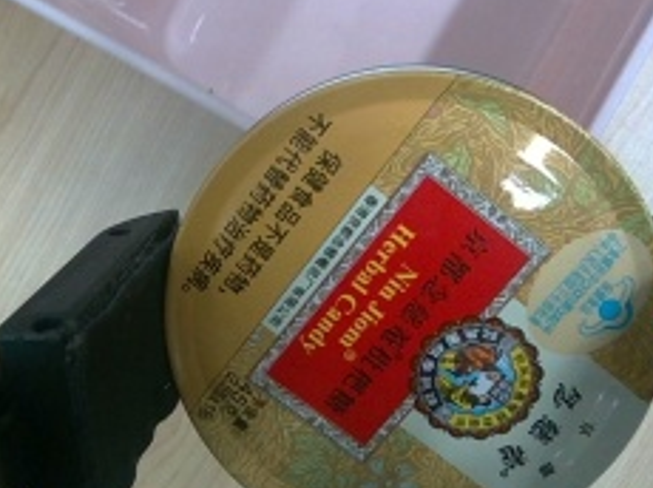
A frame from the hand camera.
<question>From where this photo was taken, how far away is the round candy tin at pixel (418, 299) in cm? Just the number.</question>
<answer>8.1</answer>
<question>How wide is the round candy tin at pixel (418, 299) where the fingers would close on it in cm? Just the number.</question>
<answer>6.6</answer>
